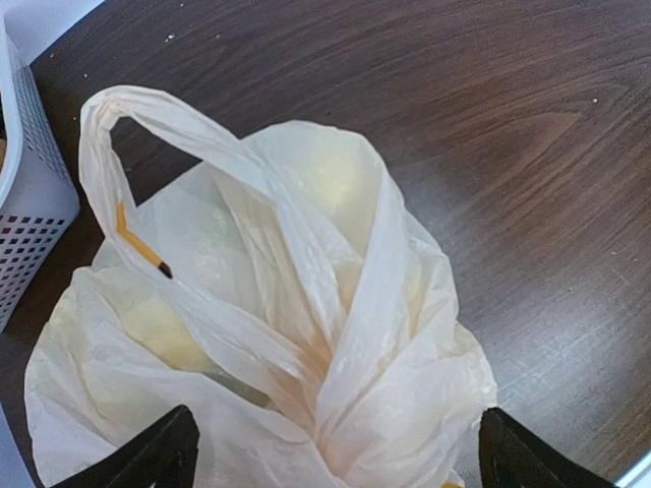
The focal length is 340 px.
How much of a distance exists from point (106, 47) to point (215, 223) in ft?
1.060

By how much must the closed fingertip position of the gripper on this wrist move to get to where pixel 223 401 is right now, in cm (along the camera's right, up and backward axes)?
(-3.9, 0.2, -1.4)

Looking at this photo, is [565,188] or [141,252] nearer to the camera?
[141,252]

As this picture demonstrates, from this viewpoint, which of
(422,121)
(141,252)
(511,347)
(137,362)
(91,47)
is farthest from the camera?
(91,47)

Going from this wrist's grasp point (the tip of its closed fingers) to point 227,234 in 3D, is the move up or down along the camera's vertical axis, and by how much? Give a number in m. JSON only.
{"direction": "up", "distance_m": 0.061}

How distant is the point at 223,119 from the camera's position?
9.20 inches

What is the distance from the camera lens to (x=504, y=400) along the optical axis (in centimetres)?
18.5

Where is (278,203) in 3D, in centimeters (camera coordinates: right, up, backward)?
(-1.8, 1.6, -10.8)

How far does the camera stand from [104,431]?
111mm

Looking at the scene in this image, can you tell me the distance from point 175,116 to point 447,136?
6.97 inches

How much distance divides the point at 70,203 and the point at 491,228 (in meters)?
0.316

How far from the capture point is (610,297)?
0.185 m

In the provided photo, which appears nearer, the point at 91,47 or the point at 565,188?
the point at 565,188

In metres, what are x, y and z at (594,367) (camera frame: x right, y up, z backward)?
(0.179, -0.078, -0.180)

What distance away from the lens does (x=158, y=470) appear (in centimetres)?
6.9

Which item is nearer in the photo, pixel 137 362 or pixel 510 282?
pixel 137 362

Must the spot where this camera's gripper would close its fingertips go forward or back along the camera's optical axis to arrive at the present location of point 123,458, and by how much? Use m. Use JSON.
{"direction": "back", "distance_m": 0.033}

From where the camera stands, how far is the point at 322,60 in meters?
0.233

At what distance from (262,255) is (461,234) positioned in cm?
13.5

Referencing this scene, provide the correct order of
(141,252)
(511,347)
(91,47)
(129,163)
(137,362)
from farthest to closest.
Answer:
(91,47) → (129,163) → (511,347) → (137,362) → (141,252)

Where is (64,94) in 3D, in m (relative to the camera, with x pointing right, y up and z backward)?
(-0.296, 0.176, -0.267)

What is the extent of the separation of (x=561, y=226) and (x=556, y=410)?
124 millimetres

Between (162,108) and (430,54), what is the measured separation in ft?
0.695

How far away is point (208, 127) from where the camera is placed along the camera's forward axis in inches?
3.89

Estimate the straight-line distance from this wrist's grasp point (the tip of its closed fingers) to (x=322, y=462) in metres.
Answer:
0.014

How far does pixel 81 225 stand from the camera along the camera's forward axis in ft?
0.774

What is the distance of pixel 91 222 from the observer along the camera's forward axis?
235 mm
